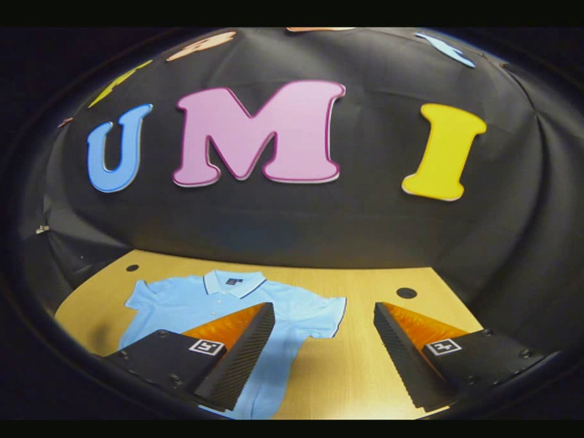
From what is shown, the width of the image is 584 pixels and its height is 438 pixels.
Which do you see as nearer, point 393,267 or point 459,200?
point 459,200

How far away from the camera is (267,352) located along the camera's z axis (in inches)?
11.70

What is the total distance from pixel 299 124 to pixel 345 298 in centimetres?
45.8

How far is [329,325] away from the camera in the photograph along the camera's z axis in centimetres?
36.7

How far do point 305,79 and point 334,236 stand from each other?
1.434 feet

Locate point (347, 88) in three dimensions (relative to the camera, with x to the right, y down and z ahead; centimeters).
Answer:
(10.2, -31.1, 33.5)

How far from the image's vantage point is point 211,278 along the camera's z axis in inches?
20.22

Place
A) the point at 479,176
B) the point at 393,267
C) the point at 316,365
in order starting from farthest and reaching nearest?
the point at 393,267, the point at 479,176, the point at 316,365

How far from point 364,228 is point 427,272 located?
28.8 cm

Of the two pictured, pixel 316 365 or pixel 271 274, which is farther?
pixel 271 274

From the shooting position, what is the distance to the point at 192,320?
14.35 inches

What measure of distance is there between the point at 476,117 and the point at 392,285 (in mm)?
572

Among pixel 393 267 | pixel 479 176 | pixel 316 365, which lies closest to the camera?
pixel 316 365

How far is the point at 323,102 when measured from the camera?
0.36 metres

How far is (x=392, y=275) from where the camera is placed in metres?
0.53

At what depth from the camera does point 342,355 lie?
0.28m

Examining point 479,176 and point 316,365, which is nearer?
point 316,365

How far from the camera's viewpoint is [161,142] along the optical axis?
1.401ft

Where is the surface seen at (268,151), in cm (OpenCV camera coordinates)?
(-5.5, -16.5, 42.1)

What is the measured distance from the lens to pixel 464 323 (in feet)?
0.94

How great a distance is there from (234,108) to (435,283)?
0.73m

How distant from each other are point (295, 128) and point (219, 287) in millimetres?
464

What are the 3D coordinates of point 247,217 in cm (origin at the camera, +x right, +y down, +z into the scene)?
(-11.4, -0.4, 51.8)
